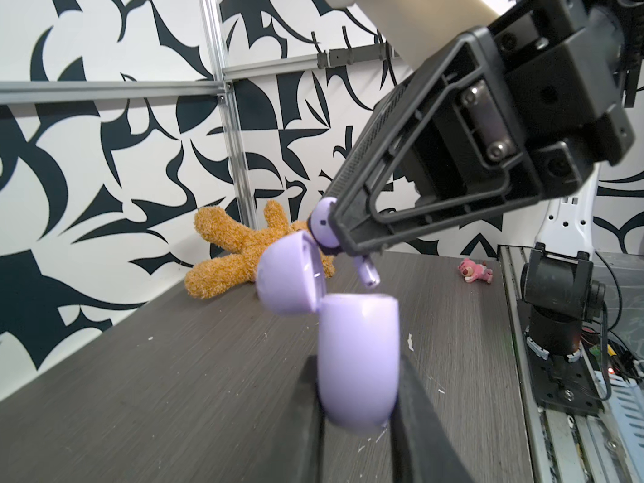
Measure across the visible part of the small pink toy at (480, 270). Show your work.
Real size ≈ 6.5 cm
Edge pixels: (459, 270), (492, 270)
Size in pixels = 492 - 459 = 33 px
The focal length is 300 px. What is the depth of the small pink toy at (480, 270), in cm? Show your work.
Depth = focal length · real size / size in pixels = 300 · 6.5 / 33 = 59.1 cm
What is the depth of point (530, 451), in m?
0.333
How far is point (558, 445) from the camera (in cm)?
33.0
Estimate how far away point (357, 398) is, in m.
0.067
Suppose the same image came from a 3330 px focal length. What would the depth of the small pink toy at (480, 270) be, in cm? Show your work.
Depth = focal length · real size / size in pixels = 3330 · 6.5 / 33 = 655.9 cm
